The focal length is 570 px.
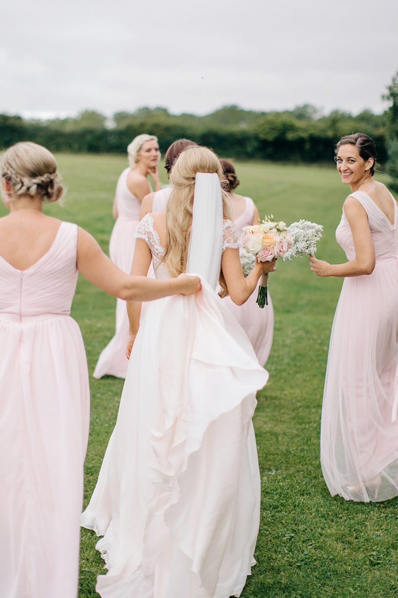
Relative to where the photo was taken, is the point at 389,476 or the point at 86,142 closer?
the point at 389,476

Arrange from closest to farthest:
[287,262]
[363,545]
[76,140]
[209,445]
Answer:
[209,445]
[363,545]
[287,262]
[76,140]

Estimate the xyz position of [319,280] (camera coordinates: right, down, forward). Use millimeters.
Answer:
(3577, -566, 16954)

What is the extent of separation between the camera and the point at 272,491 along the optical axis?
4932mm

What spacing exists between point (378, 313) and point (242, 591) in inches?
93.3

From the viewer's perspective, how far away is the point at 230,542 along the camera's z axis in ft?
11.3

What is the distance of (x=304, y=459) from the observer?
5588 mm

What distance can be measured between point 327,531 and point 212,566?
1.50 meters

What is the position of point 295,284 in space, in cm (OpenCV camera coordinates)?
(273, -42, 1620)

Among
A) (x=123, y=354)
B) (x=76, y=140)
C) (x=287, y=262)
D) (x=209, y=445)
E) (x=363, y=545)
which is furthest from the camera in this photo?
(x=76, y=140)

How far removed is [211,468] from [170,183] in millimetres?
1730

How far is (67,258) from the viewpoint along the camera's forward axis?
2.84 metres

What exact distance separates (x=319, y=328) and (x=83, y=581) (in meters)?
8.42

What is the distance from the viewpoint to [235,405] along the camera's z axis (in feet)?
10.1

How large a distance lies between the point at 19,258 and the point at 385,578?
3.07m

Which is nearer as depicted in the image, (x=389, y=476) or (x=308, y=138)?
(x=389, y=476)

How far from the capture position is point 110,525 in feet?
12.8

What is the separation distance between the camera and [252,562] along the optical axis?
3.75m

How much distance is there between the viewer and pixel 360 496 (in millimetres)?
4790

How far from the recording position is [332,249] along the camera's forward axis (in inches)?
838

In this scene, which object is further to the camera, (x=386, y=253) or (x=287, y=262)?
(x=287, y=262)

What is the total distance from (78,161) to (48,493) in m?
41.3

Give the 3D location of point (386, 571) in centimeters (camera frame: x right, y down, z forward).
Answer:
(123, 179, 387)
